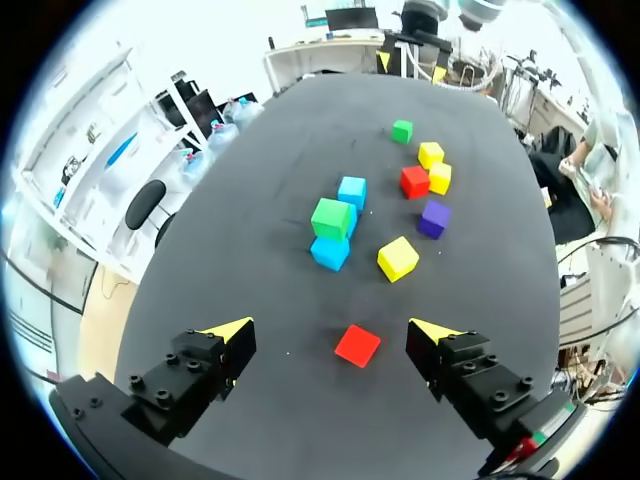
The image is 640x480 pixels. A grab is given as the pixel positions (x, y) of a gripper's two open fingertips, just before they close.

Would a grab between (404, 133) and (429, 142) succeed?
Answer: No

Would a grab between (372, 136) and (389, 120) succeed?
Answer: No

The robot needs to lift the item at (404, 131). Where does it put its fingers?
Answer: [[389, 132], [416, 140]]

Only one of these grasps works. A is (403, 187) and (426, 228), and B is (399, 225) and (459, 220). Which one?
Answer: B

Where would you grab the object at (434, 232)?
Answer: [[413, 215], [451, 233]]

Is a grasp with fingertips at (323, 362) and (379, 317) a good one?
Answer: Yes

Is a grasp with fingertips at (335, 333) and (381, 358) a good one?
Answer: Yes

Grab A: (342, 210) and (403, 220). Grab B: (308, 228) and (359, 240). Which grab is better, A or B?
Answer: B

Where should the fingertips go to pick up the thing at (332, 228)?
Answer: [[308, 232], [356, 242]]

